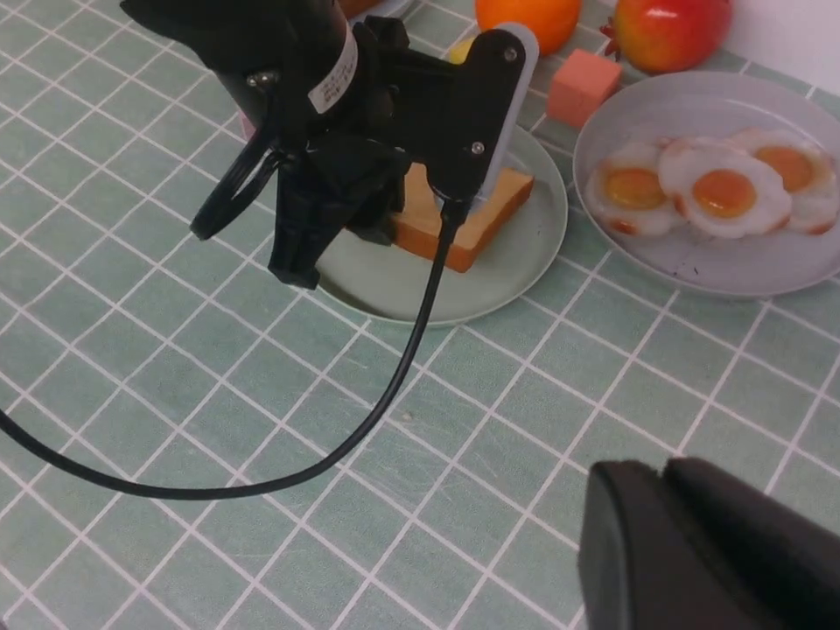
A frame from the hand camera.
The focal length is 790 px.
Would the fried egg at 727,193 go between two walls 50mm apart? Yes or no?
No
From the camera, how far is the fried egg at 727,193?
508mm
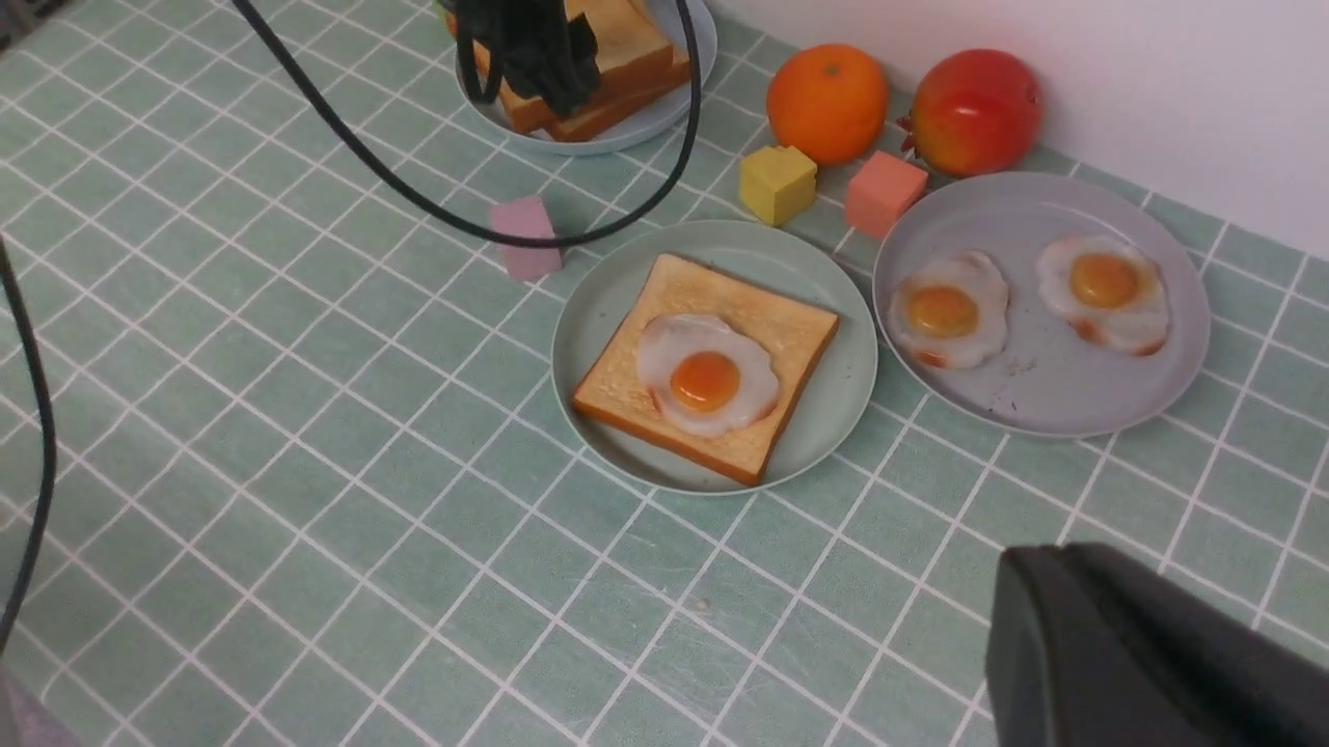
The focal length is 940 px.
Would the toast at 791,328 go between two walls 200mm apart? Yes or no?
Yes
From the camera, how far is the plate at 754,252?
584mm
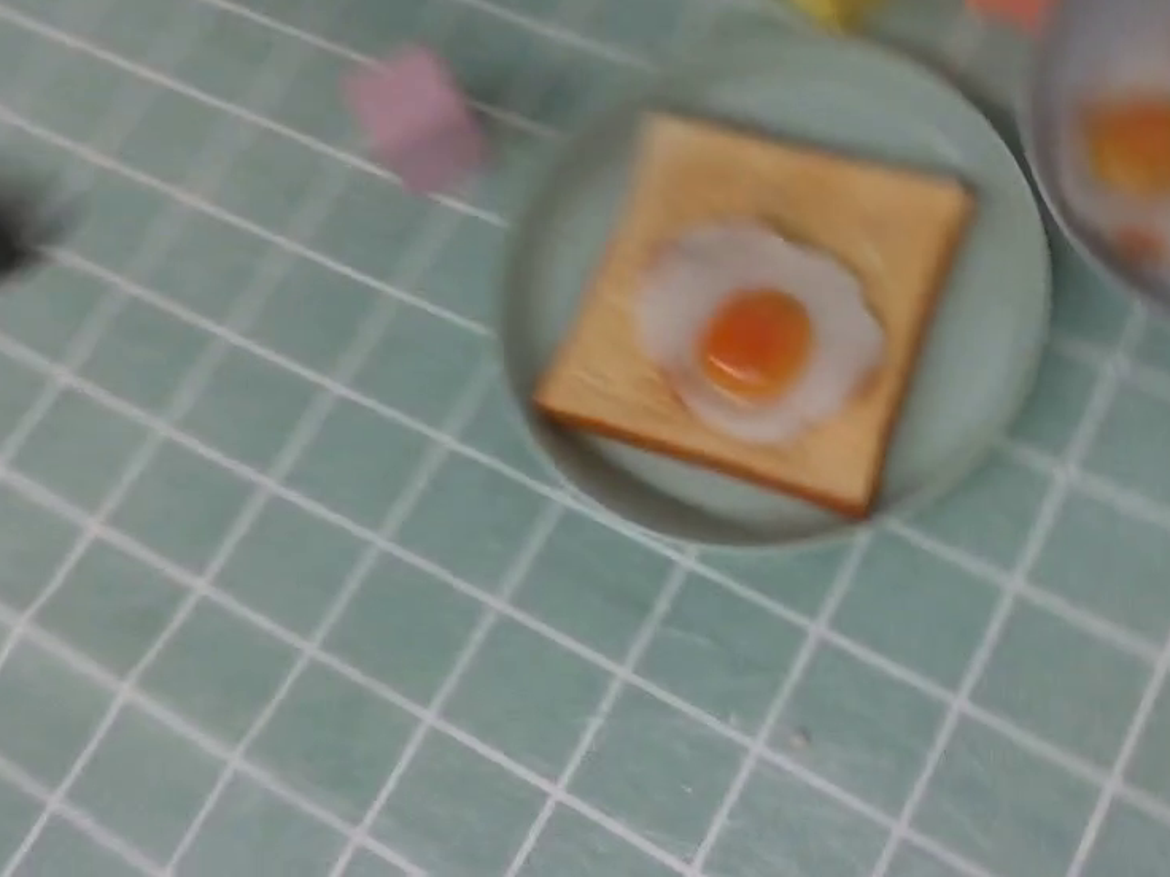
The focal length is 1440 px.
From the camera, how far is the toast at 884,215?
477mm
